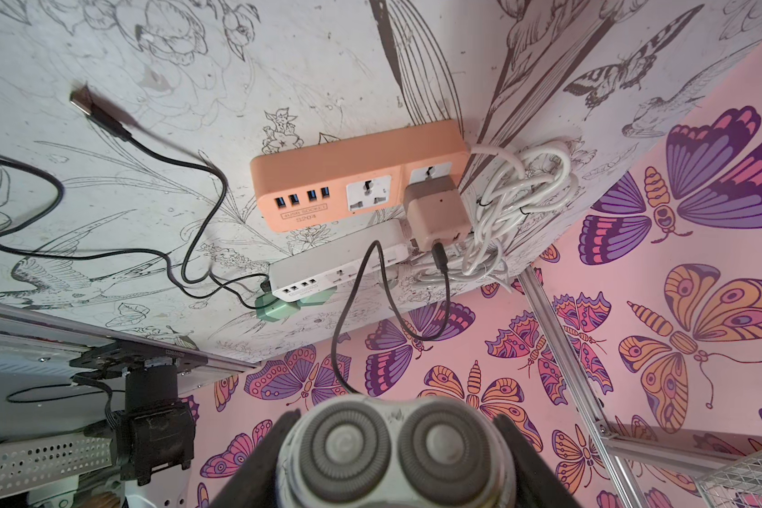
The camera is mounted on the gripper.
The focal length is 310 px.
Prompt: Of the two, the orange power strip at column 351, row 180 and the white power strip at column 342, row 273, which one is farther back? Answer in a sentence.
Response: The white power strip is further away.

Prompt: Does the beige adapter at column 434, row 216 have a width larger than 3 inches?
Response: No.

